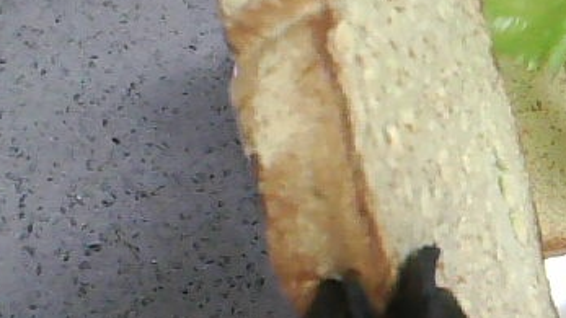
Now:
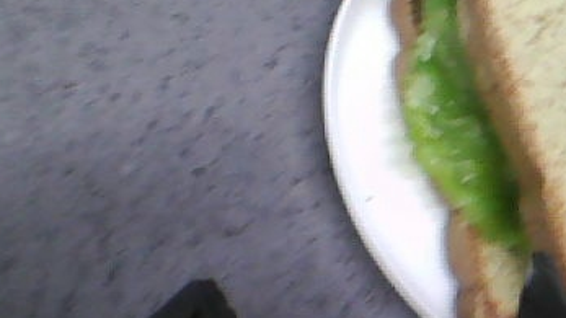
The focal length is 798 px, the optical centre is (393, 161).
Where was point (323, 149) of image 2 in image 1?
[234, 123]
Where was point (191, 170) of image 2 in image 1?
[110, 138]
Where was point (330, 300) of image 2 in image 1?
[234, 256]
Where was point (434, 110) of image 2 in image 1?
hidden
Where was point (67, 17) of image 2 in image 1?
[6, 1]
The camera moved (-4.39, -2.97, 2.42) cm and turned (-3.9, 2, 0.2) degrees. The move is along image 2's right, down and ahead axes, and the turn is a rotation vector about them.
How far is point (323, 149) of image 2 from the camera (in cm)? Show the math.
Same point in image 1: (234, 123)
Lens distortion: small
With the camera's turn undone = (234, 123) rotated by (3.9, -2, -0.2) degrees = (204, 68)
Shift in x = 204 - 323 = -119 px
Pixels from centre = 204 - 393 = -189 px
Depth = (focal length · move right - pixels from centre · move ahead) / shift = (798 · (-4.39) - (-189) · 2.42) / (-119) = (-3503.22 - (-457.38)) / (-119) = -3045.84 / (-119) = 25.6 cm
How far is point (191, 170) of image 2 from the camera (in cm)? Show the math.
Same point in image 1: (110, 138)
Lens distortion: small
With the camera's turn undone = (110, 138) rotated by (3.9, -2, -0.2) degrees = (77, 84)
Shift in x = 77 - 191 = -114 px
Pixels from centre = 77 - 393 = -316 px
Depth = (focal length · move right - pixels from centre · move ahead) / shift = (798 · (-4.39) - (-316) · 2.42) / (-114) = (-3503.22 - (-764.72)) / (-114) = -2738.5 / (-114) = 24.0 cm
